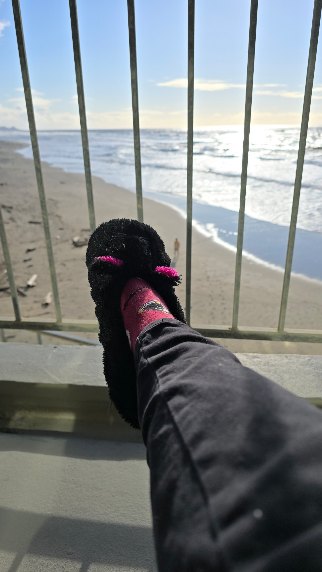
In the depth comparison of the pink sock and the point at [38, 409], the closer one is the pink sock.
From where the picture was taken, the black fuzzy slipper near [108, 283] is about 57.1 cm away.
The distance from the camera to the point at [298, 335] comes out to 70.5 cm.
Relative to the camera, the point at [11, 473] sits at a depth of 56.0 cm.
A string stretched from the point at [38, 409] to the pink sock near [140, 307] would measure 27.9 cm.
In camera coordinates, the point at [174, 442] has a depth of 32.1 cm.
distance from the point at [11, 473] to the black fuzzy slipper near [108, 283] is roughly 26.4 cm
